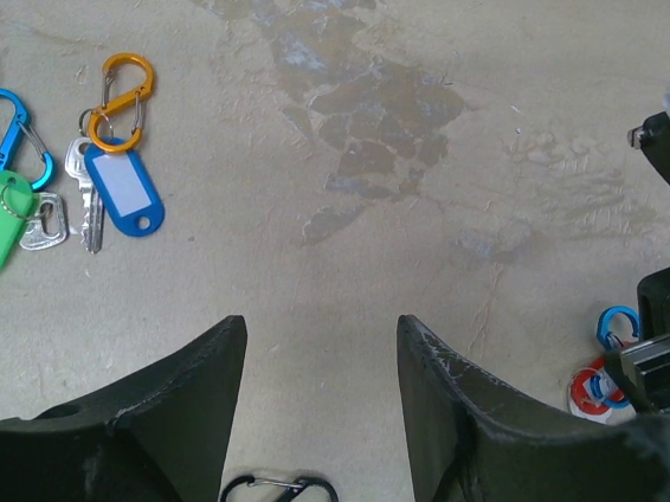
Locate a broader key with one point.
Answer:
(40, 225)

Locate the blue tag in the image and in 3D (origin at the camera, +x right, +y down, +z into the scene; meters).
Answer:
(127, 187), at (-0.094, -0.029, 0.209)

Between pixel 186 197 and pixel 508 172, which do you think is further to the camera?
pixel 508 172

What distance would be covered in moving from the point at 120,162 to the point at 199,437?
0.503 feet

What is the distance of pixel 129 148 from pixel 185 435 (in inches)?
6.32

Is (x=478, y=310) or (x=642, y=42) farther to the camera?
(x=642, y=42)

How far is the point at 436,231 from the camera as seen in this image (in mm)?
234

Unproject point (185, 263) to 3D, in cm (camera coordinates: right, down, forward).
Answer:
(-6.8, 0.6, 21.2)

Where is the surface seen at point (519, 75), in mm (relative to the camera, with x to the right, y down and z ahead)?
(104, -100, 257)

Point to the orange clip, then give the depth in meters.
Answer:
(120,102), 0.213 meters

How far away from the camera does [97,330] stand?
0.660ft

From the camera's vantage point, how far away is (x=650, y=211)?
0.840ft

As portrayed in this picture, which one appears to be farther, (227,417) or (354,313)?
(354,313)

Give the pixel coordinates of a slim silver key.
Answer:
[89, 204]

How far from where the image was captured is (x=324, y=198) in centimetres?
22.7

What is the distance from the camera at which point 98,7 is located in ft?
0.737

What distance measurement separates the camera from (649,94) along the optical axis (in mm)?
269

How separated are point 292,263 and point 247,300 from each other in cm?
2.7

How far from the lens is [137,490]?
69 millimetres

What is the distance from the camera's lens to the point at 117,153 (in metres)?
0.210

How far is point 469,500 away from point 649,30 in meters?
0.324
